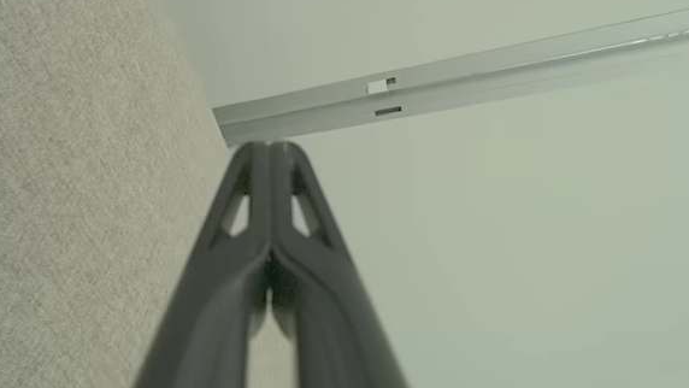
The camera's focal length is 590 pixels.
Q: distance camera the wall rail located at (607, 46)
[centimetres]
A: That's 73.4 cm.
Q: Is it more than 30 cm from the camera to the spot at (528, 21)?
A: yes
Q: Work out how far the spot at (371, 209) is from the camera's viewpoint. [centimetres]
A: It's 89.7 cm away.
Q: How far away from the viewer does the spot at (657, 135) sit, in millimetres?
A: That's 803 mm.
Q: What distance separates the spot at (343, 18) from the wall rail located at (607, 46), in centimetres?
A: 31.4 cm
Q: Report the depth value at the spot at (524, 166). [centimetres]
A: That's 84.5 cm.
